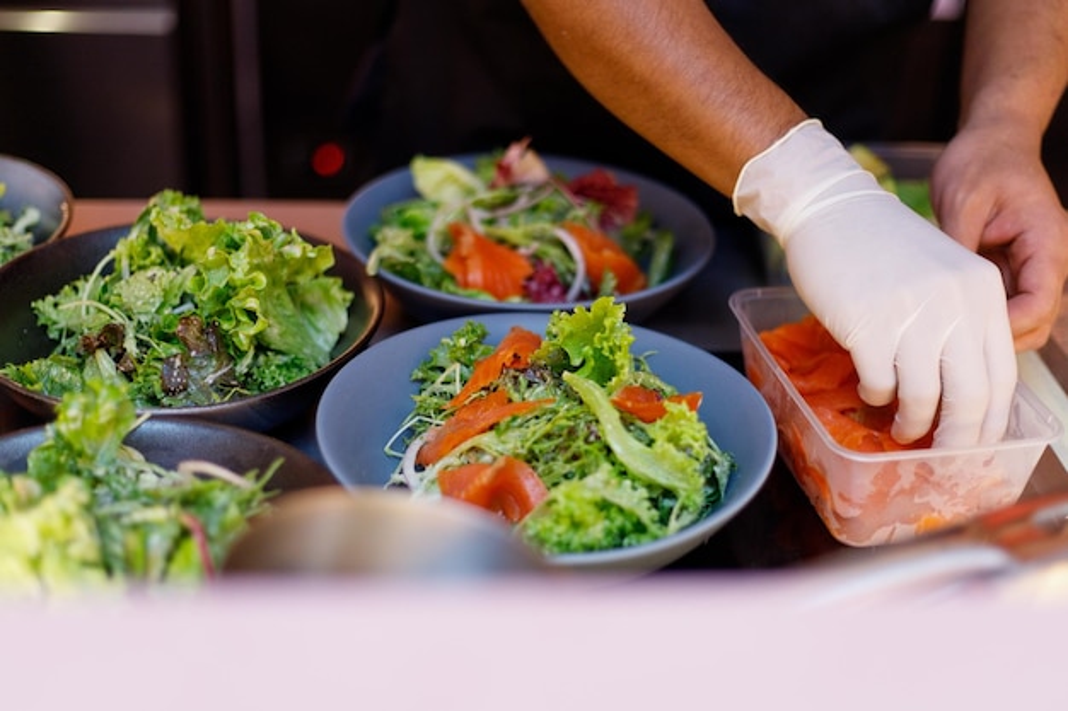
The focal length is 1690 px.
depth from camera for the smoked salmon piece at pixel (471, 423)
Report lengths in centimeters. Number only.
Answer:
86.9
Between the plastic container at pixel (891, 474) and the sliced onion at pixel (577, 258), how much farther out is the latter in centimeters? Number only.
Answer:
26.4
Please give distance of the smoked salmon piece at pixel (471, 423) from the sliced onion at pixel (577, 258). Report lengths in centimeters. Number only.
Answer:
26.7
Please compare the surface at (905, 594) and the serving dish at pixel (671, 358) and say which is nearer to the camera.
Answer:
surface at (905, 594)
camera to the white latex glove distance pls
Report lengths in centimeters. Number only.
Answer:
86.8
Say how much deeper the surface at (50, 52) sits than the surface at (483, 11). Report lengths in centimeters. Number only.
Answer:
25.0
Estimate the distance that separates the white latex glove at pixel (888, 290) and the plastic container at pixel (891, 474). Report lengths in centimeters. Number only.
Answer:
9.6
